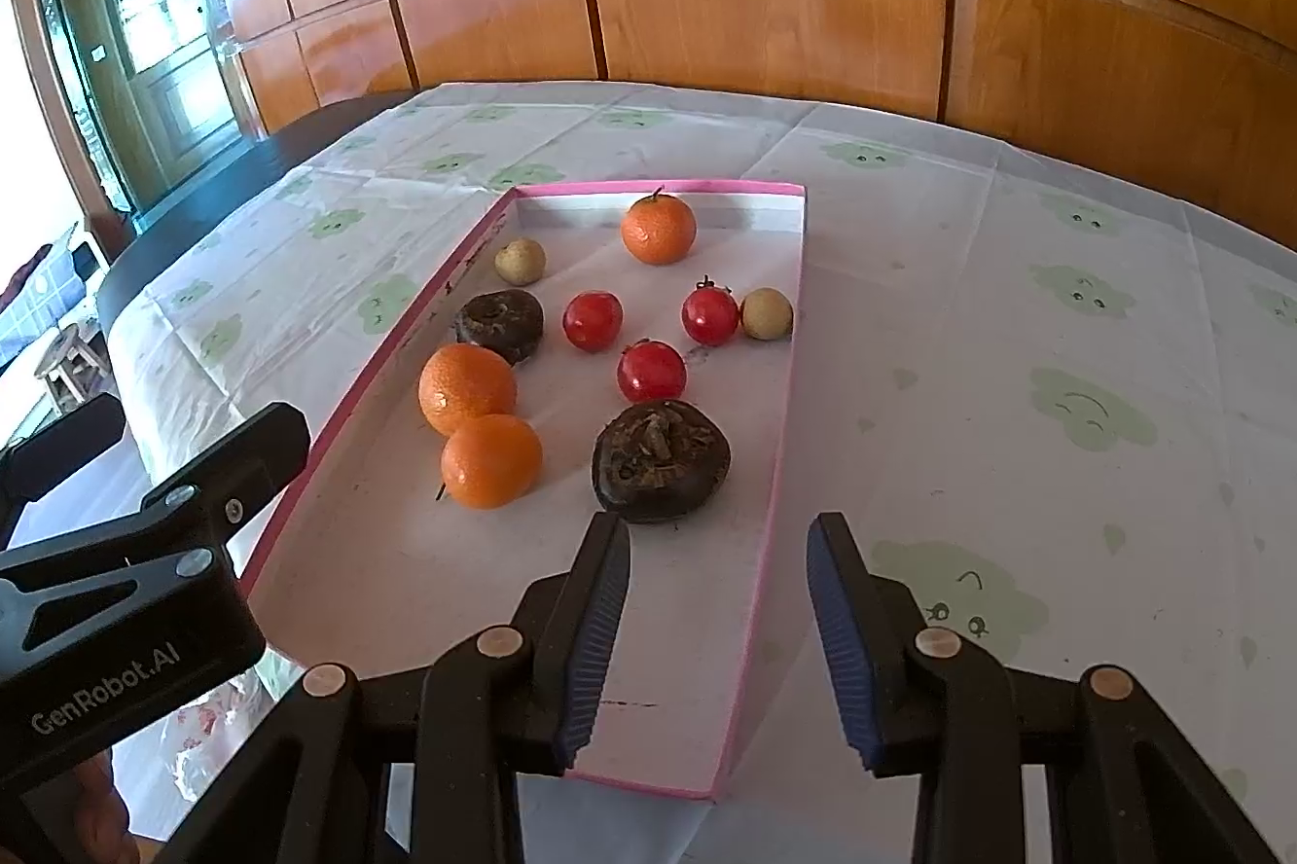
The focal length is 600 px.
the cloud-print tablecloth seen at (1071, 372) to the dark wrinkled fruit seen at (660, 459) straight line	205 mm
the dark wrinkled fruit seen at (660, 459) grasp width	49 mm
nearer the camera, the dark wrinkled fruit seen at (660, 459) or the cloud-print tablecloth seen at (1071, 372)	The dark wrinkled fruit
